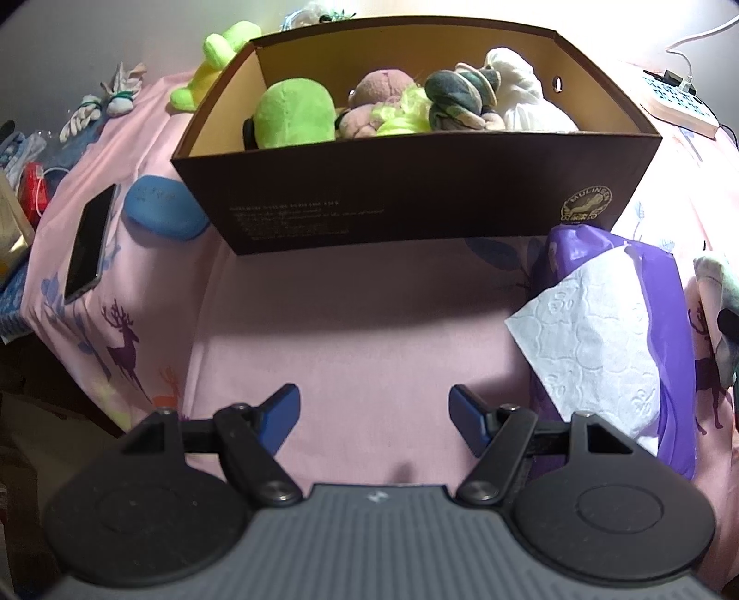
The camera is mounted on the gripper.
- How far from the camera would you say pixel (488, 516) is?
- From the viewpoint of this photo, pixel (488, 516) is 52 millimeters away.
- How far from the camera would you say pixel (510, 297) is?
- From the viewpoint of this photo, pixel (510, 297) is 227 millimeters away.
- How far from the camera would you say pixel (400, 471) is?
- From the viewpoint of this photo, pixel (400, 471) is 186 millimeters away.
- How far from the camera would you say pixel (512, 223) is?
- From the viewpoint of this photo, pixel (512, 223) is 228 millimeters away.
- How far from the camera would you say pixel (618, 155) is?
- From the viewpoint of this photo, pixel (618, 155) is 160 millimeters away.
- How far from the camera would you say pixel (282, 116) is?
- From the viewpoint of this photo, pixel (282, 116) is 241 millimeters away.
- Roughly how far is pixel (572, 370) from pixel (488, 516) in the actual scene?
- distance from pixel (572, 370) to pixel (488, 516) is roughly 101 millimeters
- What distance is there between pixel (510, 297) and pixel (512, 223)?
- The segment joining pixel (510, 297) and pixel (512, 223) has a length of 53 millimeters.
